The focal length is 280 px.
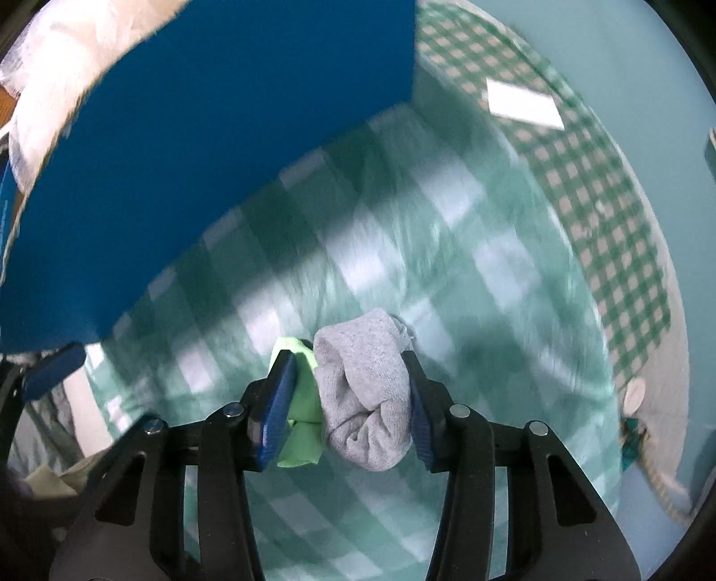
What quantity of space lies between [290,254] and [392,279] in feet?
0.18

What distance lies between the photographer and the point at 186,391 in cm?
14.8

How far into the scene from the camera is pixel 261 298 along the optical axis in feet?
0.47

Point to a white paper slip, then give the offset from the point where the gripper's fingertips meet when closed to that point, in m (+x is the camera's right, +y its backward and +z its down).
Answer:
[524, 105], offset (0.429, -0.324, -0.481)

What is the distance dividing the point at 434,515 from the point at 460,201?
0.612 ft

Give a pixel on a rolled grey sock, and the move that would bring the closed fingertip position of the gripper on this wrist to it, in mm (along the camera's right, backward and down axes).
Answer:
(365, 398), offset (6, 36, 2)

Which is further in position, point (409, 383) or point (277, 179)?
point (277, 179)

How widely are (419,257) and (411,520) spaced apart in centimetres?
16.1

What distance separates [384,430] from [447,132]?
6.01 inches

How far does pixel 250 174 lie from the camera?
0.14m

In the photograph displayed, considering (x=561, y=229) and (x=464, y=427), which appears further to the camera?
(x=561, y=229)

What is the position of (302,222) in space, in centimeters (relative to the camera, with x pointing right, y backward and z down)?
(-2.3, -14.2, -3.5)

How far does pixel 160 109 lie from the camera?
0.215 ft

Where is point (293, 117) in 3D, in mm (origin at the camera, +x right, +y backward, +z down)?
(-26, -116, -85)

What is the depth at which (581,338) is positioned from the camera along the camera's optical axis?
0.11m

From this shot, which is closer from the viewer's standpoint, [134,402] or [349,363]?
[349,363]

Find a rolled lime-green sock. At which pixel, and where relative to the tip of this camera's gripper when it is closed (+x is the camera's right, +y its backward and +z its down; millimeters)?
(304, 402), offset (-18, 27, 9)

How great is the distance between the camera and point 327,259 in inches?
5.47

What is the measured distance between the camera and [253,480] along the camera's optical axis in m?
0.14

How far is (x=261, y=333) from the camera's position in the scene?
14.2 cm
